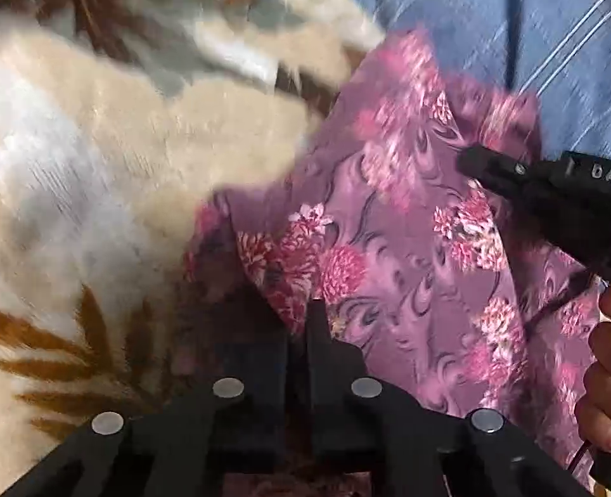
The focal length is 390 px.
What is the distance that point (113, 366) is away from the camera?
0.129 m

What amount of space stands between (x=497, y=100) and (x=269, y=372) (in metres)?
0.296

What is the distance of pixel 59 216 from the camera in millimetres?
121

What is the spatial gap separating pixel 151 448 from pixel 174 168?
0.118 m

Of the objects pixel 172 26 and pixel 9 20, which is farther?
pixel 172 26

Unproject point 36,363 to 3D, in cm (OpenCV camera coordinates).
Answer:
(-9.5, 4.4, 11.1)

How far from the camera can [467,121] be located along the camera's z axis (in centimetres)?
29.2

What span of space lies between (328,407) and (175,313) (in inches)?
3.37

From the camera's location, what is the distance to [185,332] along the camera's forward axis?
0.145 m

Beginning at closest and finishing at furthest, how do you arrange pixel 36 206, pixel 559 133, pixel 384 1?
pixel 36 206 → pixel 384 1 → pixel 559 133

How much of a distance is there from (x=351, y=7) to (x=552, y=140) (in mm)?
243

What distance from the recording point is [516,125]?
286 mm

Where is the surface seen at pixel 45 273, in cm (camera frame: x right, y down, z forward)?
(-9.3, 1.1, 11.8)

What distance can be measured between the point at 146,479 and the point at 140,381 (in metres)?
0.071

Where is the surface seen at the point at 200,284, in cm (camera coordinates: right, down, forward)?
(-4.1, 1.5, 15.0)

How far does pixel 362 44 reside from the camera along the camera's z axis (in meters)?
0.281

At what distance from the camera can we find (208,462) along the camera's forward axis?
6.6 cm

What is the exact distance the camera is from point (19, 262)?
0.111m

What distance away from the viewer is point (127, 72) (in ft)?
0.460

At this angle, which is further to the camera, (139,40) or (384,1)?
(384,1)

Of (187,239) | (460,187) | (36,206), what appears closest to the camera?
(36,206)

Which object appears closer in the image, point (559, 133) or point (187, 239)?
point (187, 239)

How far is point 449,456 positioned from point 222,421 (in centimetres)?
4.9
